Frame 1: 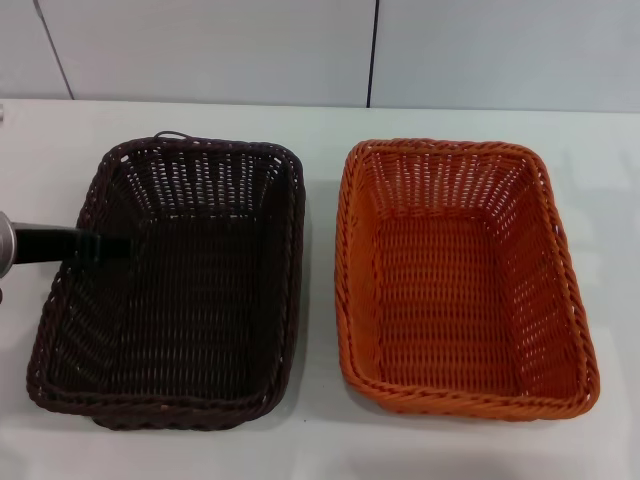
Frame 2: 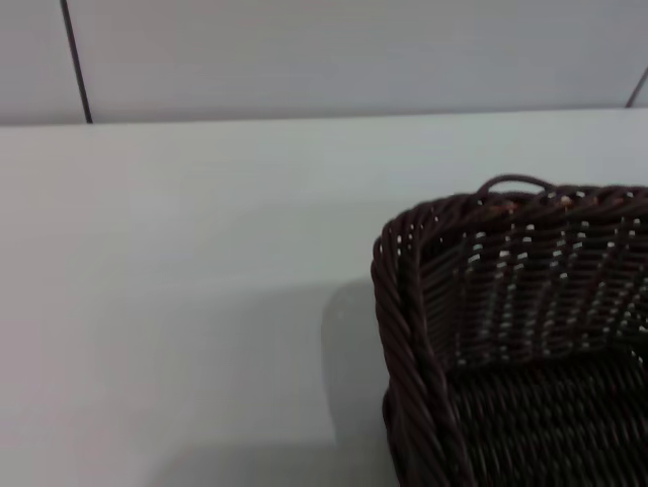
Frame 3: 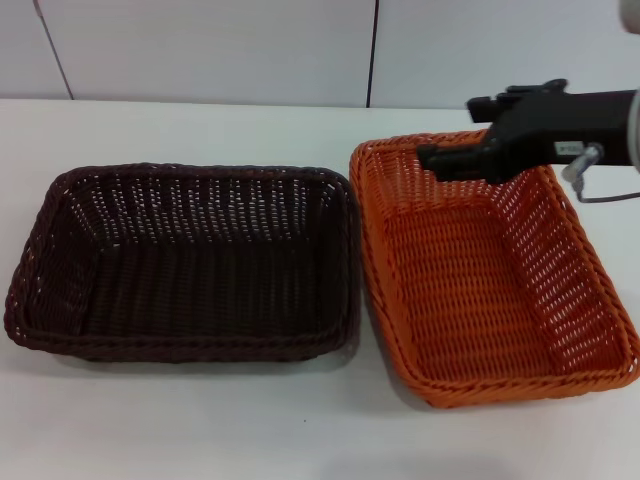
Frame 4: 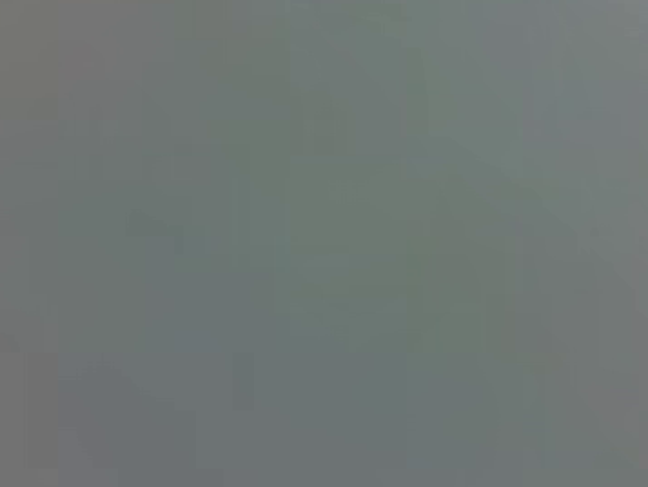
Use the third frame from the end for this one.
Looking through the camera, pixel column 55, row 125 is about 479 millimeters away.
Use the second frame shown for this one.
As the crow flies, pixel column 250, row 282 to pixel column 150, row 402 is 96 millimeters.
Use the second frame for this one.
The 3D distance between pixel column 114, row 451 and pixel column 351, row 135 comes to 296 millimeters.
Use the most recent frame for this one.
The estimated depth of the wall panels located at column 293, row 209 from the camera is 488 millimeters.
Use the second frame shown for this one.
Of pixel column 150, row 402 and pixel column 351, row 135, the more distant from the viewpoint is pixel column 351, row 135.
